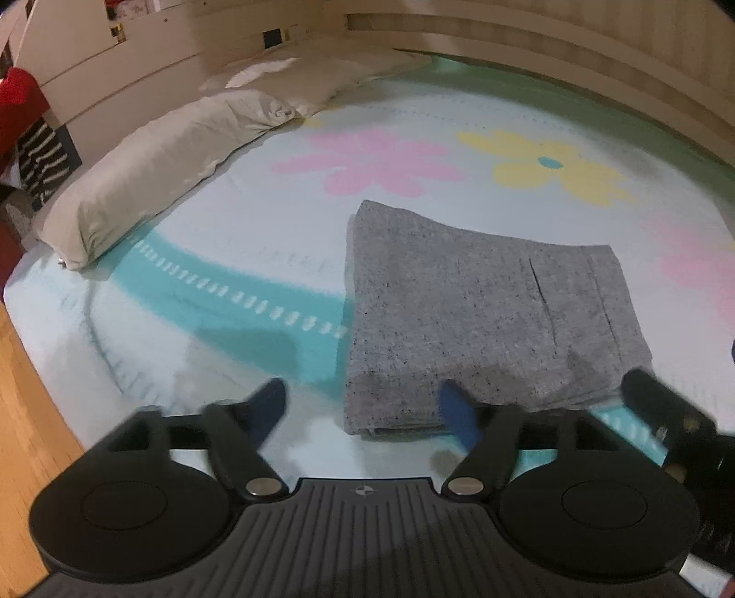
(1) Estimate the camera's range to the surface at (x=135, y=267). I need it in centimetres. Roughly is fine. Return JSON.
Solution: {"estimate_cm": 38}
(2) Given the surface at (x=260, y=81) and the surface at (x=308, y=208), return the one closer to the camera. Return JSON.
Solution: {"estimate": "surface at (x=308, y=208)"}
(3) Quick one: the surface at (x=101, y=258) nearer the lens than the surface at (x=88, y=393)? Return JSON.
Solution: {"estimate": false}
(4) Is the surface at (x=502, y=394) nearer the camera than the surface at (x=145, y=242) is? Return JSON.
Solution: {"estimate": true}
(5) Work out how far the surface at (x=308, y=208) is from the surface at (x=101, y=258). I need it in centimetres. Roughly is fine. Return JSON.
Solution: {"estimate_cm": 33}
